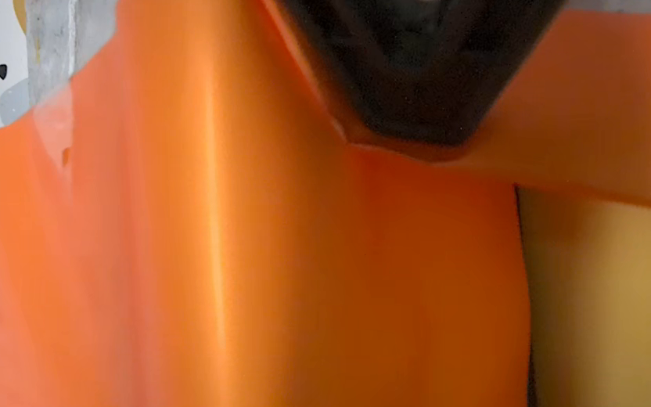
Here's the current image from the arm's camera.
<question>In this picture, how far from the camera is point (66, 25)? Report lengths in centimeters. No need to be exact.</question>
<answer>33 centimetres.</answer>
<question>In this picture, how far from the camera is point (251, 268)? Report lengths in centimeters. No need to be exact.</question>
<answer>7 centimetres.</answer>
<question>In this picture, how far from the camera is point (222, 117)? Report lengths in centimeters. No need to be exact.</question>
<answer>6 centimetres.</answer>
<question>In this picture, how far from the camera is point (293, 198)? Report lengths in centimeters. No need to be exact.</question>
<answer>7 centimetres.</answer>
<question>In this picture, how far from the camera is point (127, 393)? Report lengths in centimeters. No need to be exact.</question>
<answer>9 centimetres.</answer>
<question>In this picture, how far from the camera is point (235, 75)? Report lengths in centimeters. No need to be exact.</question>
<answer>7 centimetres.</answer>
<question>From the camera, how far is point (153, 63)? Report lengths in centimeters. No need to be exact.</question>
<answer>7 centimetres.</answer>
